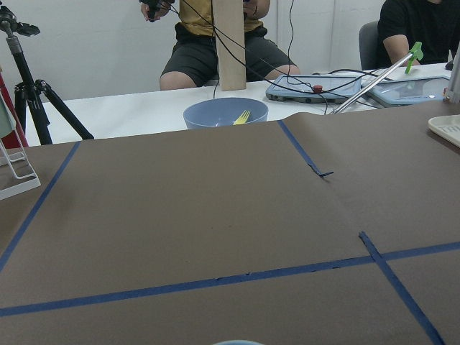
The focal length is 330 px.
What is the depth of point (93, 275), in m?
0.35
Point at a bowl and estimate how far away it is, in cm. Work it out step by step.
Pixel: (218, 111)
Opposite edges: (183, 116), (267, 107)
Apparent size = sqrt((267 - 183)**2 + (116 - 107)**2) = 84 px
Real size ~ 19.7 cm
Distance from the camera = focal length * real size / apparent size = 330 * 19.7 / 84 = 77.4 cm
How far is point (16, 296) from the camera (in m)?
0.33
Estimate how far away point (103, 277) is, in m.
0.34
